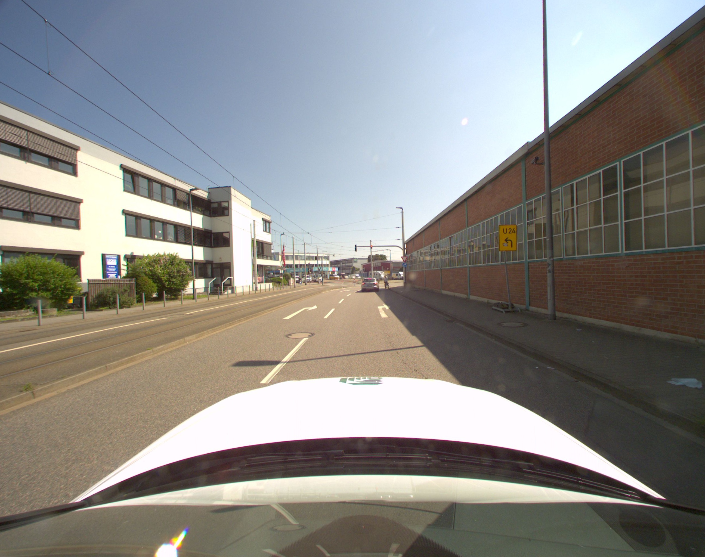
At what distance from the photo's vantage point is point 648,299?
5196mm

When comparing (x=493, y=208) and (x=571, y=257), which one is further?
(x=493, y=208)

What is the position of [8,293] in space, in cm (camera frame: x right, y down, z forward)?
(-1575, 73, 1192)

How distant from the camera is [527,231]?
889 centimetres

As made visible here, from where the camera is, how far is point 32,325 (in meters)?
9.79

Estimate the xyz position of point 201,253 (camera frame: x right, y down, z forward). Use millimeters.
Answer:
(-16850, -2508, 28505)

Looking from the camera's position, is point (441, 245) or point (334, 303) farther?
point (441, 245)

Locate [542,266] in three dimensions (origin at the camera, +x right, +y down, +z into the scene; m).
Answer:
(5.79, -0.31, 8.26)

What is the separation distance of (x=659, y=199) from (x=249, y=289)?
34.6 m

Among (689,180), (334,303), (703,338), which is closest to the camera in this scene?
(703,338)

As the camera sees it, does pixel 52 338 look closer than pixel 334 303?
Yes

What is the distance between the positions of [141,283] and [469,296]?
20880 mm

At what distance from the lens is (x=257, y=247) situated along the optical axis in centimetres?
4241

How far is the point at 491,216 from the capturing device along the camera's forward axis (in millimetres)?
11373

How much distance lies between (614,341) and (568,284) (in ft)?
8.57

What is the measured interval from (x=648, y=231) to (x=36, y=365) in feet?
39.1

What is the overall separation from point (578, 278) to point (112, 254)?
27.0m

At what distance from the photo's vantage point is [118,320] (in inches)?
407

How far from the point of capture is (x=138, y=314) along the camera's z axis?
41.9ft

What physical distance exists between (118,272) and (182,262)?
13.9ft

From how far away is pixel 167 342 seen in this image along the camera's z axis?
6.19 metres

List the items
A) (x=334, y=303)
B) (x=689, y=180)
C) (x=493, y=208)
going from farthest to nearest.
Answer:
1. (x=334, y=303)
2. (x=493, y=208)
3. (x=689, y=180)

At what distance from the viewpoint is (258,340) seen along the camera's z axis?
651 centimetres
